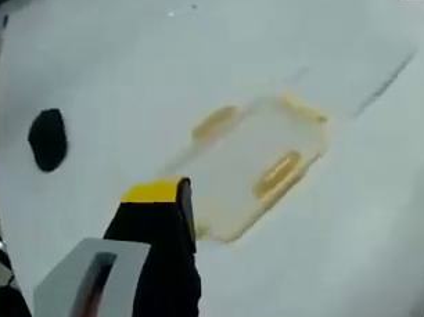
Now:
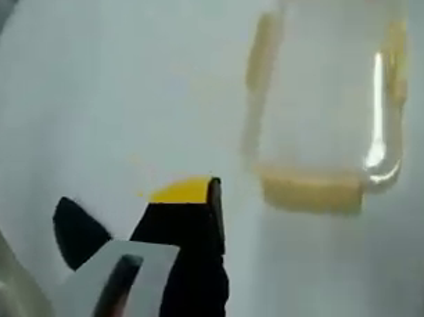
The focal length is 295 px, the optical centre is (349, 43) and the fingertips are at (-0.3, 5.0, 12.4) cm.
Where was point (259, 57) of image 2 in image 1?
[212, 125]
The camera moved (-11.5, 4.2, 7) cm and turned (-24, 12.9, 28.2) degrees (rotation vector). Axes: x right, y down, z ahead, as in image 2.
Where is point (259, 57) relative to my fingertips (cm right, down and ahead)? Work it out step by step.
Match in image 1: (212, 125)
Lens distortion: too large to triangulate
Estimated depth ≈ 23.4 cm
Right of the camera ≈ -7.4 cm
Down from the camera ≈ 1.2 cm
Offset = (right, down, depth) - fingertips = (-7.4, 1.2, 23.4) - (-0.3, 5.0, 12.4) = (-7.1, -3.8, 11.0) cm
Between the fingers? no
